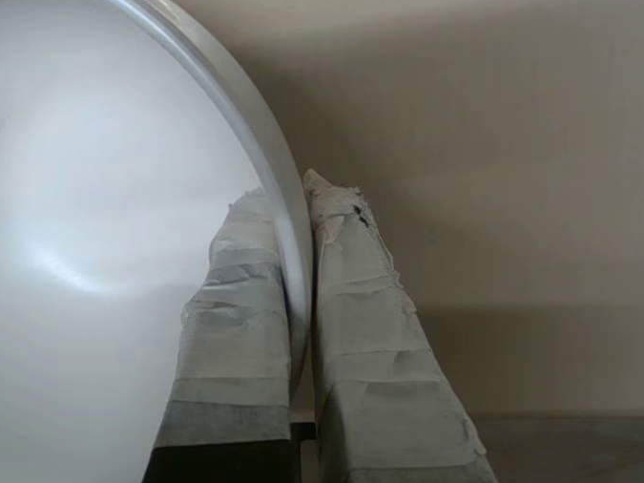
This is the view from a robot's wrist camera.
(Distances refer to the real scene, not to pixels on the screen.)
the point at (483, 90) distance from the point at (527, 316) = 5.8 centimetres
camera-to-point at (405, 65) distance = 13.5 centimetres
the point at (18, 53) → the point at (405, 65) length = 8.6 centimetres
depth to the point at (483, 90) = 13.7 centimetres
